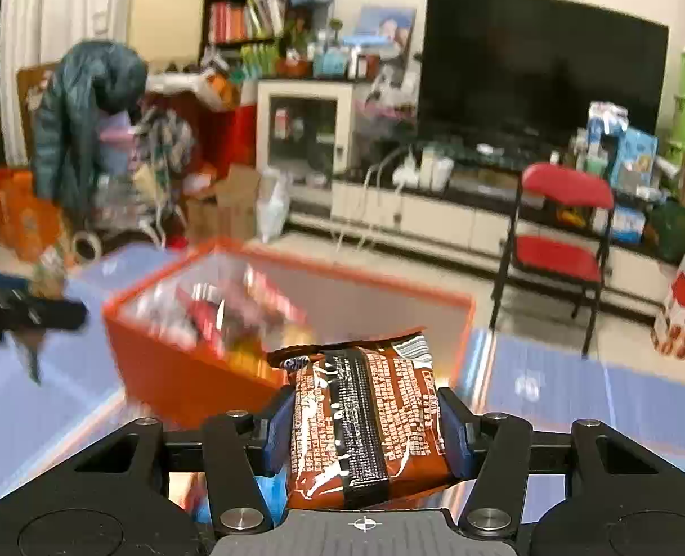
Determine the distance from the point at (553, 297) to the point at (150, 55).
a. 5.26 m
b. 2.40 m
b
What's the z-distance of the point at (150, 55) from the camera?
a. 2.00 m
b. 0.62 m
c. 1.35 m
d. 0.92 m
a
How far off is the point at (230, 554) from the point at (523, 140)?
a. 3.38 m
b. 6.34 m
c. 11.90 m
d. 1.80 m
d
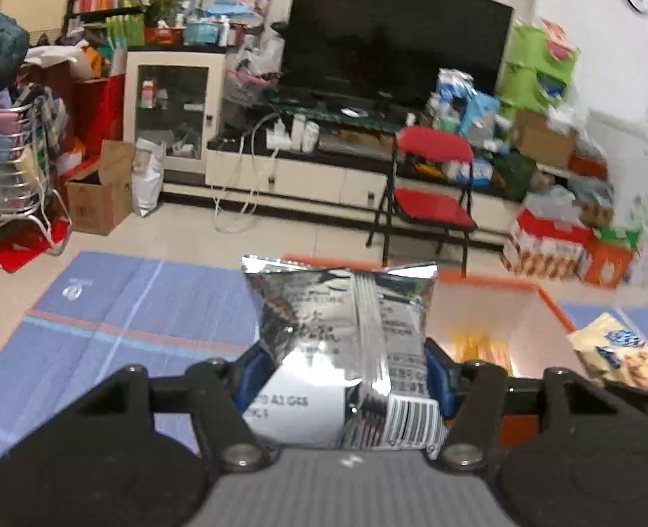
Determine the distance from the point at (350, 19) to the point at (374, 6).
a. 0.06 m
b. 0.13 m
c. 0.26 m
b
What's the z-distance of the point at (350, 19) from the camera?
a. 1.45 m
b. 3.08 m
a
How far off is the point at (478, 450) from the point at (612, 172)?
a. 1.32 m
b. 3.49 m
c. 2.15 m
c
